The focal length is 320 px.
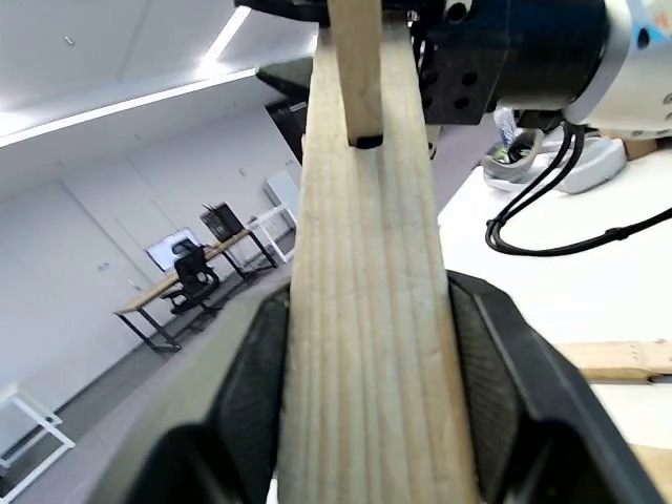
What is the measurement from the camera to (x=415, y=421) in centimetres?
7.0

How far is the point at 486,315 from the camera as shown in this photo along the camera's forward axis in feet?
0.214

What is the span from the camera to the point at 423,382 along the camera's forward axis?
0.073 m

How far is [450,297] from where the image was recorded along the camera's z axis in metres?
0.082

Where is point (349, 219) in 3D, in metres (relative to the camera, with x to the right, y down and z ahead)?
(0.001, -0.015, 0.094)

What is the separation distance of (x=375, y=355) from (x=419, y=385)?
0.039 feet

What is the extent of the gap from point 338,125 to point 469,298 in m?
0.075

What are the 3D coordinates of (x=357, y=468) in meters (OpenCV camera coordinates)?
(0.003, 0.042, 0.067)

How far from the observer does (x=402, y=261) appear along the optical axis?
8.6 cm

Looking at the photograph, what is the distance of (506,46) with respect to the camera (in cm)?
13.5

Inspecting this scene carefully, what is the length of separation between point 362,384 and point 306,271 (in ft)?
0.109

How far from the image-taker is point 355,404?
2.84 inches

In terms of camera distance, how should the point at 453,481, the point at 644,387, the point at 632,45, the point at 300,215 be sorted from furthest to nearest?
the point at 644,387, the point at 632,45, the point at 300,215, the point at 453,481

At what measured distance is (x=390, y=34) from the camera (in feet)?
0.429

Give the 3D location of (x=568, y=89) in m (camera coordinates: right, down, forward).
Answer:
(0.113, -0.091, 0.159)

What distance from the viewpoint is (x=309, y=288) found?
85 mm

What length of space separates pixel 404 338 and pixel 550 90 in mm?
162

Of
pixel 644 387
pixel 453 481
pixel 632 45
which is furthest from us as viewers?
pixel 644 387

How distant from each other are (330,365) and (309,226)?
0.041 metres

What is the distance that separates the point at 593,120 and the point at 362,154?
14.8cm

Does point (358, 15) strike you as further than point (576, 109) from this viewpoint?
No

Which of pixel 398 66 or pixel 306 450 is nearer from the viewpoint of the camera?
pixel 306 450

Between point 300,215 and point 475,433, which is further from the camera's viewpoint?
point 300,215
